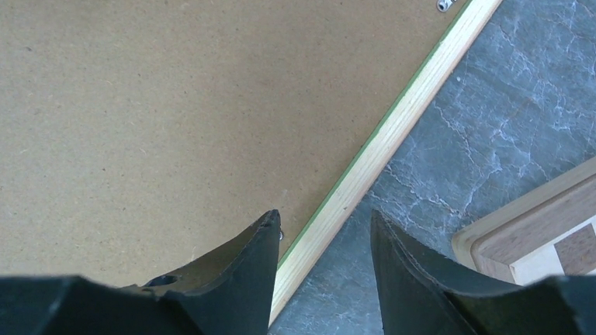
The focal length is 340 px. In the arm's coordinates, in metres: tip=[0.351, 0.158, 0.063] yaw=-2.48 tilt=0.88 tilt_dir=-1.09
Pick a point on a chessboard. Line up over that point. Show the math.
Chessboard: at (576, 229)
Going straight down, the gripper lands at: (309, 205)
Gap right in the picture ~ 0.170 m
Gap up in the picture ~ -0.018 m
Picture right, in the arm's axes = (cos(yaw), sin(yaw)) = (cos(-2.48), sin(-2.48)) = (-0.789, -0.614)
Picture up, in the arm's axes = (-sin(yaw), cos(yaw)) = (0.614, -0.789)
Move = gap right * picture right + gap up * picture up = 0.170 * (-0.789, -0.614) + (-0.018) * (0.614, -0.789) = (-0.145, -0.090) m
New position = tip + move = (0.351, 0.158) + (-0.145, -0.090) = (0.206, 0.068) m
Length of the move = sqrt((-0.145)**2 + (-0.090)**2) = 0.171 m
Lined up before moving (within 0.02 m)? 0.171 >= 0.02, so no
